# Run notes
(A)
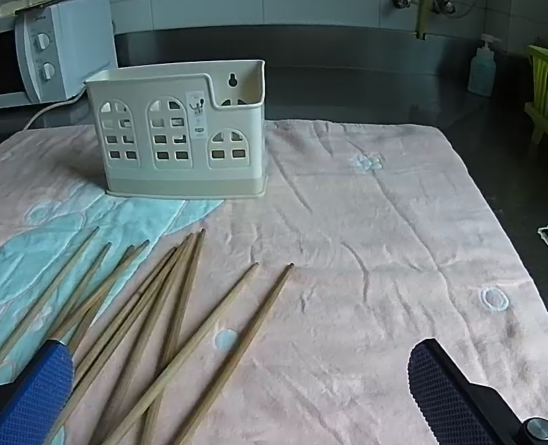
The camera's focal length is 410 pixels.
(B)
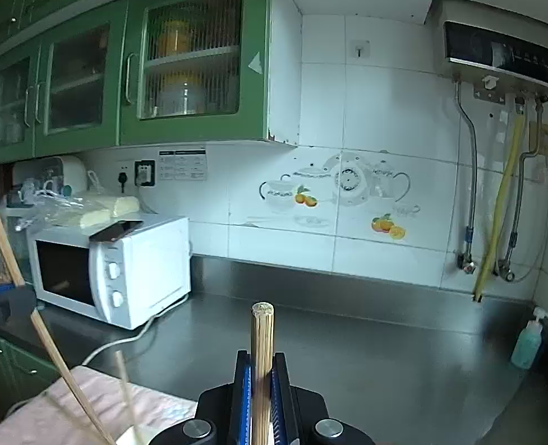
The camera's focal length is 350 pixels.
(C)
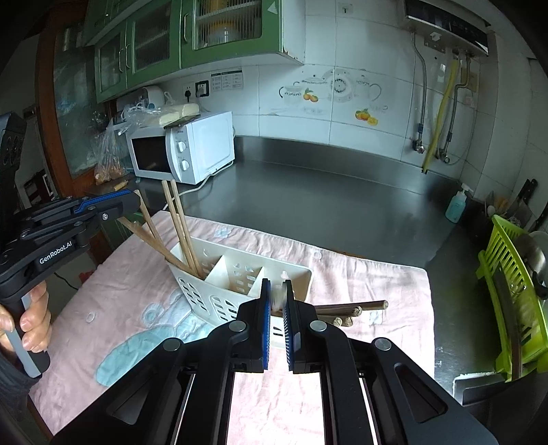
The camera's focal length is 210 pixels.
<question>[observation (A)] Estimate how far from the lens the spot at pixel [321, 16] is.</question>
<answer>Roughly 107.7cm.</answer>
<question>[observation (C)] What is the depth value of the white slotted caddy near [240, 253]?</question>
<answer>I'd estimate 28.4cm.</answer>
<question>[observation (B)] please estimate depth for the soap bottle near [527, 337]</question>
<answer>The camera is 69.3cm from the soap bottle near [527, 337].</answer>
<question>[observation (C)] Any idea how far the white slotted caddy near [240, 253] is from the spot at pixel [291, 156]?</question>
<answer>Around 76.3cm.</answer>
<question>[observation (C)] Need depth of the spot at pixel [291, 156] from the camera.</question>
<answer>It's 93.1cm away.</answer>
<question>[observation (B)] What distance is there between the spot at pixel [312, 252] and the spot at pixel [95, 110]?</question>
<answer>Roughly 74.0cm in a straight line.</answer>
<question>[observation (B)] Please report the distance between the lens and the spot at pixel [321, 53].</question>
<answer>Estimated at 91.6cm.</answer>
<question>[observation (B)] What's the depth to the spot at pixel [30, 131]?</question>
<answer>Roughly 85.6cm from the viewpoint.</answer>
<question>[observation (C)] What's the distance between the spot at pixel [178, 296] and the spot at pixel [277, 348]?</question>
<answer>It comes to 22.0cm.</answer>
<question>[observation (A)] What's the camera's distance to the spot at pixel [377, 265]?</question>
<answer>The spot at pixel [377, 265] sits about 36.8cm away.</answer>
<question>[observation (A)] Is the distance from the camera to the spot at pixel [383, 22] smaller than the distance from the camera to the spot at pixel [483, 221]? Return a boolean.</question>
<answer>false</answer>
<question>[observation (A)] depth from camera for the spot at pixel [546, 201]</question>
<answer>Around 51.1cm.</answer>
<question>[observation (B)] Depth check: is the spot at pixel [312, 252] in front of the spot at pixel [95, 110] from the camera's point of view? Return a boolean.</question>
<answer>false</answer>
